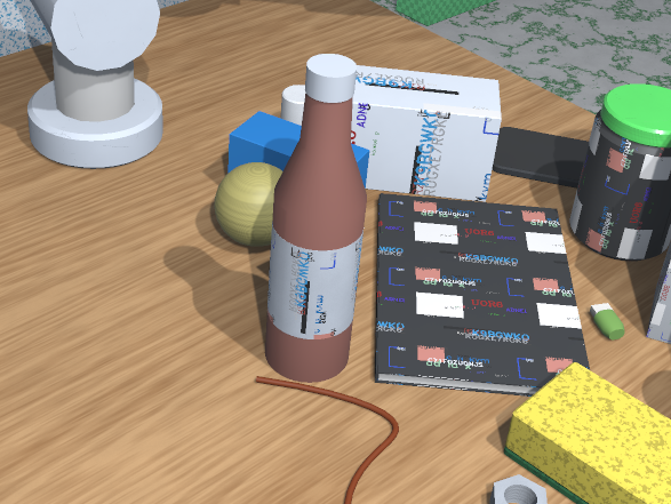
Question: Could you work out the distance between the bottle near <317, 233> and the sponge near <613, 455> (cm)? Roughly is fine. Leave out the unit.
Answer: 23

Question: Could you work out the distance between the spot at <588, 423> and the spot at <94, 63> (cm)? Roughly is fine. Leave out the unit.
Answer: 49

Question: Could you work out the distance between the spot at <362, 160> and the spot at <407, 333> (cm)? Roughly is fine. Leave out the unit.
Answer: 17

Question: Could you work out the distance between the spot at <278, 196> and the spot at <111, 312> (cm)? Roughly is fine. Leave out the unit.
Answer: 19

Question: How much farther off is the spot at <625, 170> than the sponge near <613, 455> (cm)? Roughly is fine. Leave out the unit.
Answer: 17

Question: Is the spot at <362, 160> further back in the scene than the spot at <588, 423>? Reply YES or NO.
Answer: YES.

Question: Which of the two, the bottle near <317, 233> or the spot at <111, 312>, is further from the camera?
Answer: spot at <111, 312>

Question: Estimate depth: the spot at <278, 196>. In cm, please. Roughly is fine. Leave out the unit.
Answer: 72

